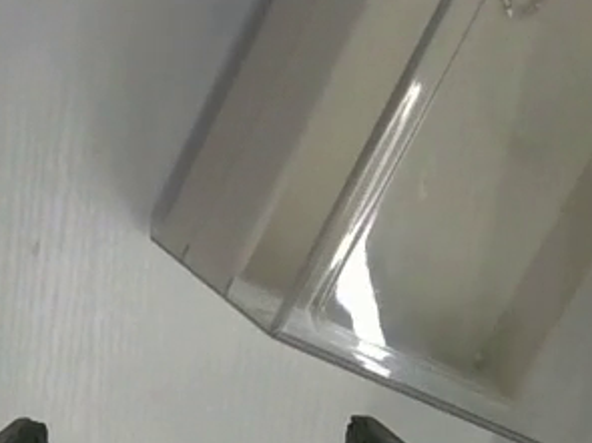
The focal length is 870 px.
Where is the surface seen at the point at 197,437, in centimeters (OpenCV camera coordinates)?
(-4.0, 8.7, 33.9)

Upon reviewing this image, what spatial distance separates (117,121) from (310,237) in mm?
92

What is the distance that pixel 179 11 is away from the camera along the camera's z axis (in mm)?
295

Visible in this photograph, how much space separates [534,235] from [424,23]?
0.354 feet

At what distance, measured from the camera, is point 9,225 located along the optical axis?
0.929 ft

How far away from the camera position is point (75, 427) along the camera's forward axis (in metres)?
0.313

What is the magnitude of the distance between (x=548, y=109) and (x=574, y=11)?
0.114 feet

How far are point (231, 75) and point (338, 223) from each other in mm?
99

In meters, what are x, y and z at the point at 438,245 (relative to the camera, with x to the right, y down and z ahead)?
(0.045, 0.009, 0.290)

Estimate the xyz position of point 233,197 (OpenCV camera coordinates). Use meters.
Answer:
(-0.019, -0.007, 0.264)

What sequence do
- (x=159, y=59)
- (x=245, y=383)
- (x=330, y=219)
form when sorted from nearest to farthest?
(x=330, y=219), (x=159, y=59), (x=245, y=383)

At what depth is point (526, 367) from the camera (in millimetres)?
311

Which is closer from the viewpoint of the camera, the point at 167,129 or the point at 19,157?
the point at 19,157

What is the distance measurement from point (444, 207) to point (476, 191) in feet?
0.048

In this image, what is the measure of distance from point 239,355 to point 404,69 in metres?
0.150

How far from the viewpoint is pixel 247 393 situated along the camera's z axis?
0.345m

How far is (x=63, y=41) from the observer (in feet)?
0.911

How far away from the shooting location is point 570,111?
1.049 feet

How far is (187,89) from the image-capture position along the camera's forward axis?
0.991 feet

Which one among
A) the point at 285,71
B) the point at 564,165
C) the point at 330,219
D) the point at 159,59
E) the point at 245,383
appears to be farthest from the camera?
the point at 245,383

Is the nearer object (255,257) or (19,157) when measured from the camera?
(255,257)

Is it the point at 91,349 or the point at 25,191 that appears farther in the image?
the point at 91,349

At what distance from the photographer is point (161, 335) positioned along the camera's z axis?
1.052 feet
